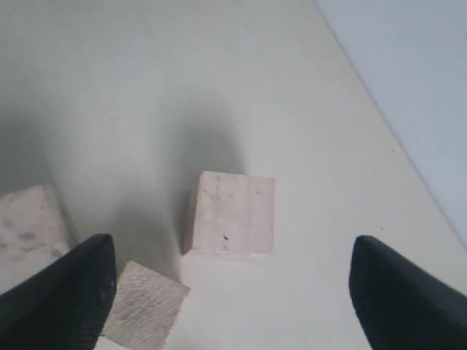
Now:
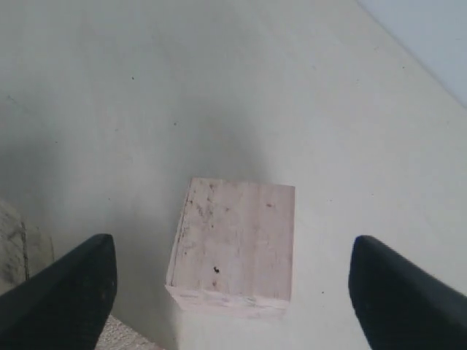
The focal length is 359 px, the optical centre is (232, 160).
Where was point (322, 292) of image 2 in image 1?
[276, 240]
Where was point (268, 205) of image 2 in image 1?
[257, 192]
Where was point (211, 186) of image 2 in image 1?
[217, 178]
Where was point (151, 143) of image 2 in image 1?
[142, 121]
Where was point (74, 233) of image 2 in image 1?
[88, 201]
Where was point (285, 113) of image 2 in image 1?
[250, 100]
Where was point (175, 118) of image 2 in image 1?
[160, 98]
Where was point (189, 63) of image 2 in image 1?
[167, 41]
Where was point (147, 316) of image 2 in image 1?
[158, 262]
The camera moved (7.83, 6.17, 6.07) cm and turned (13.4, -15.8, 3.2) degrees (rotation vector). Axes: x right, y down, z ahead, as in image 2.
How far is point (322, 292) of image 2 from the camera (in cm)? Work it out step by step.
Same point in image 1: (276, 240)
Lens distortion: small
Without the rotation = (276, 240) rotated by (-13.4, 15.8, -3.2) degrees = (400, 340)
Parallax in x = 400 − 322 = 78 px
Pixels from centre = 400 − 232 = 168 px
Depth = (focal length × move right − pixels from centre × move ahead) / parallax = (359 × 7.83 − 168 × 6.07) / 78 = (2810.97 − 1019.76) / 78 = 1791.21 / 78 = 23.0 cm
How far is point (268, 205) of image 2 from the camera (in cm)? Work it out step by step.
Same point in image 1: (257, 192)
Lens distortion: small
Without the rotation = (257, 192) rotated by (-13.4, 15.8, -3.2) degrees = (370, 281)
Parallax in x = 370 − 268 = 102 px
Pixels from centre = 370 − 232 = 138 px
Depth = (focal length × move right − pixels from centre × move ahead) / parallax = (359 × 7.83 − 138 × 6.07) / 102 = (2810.97 − 837.66) / 102 = 1973.31 / 102 = 19.3 cm
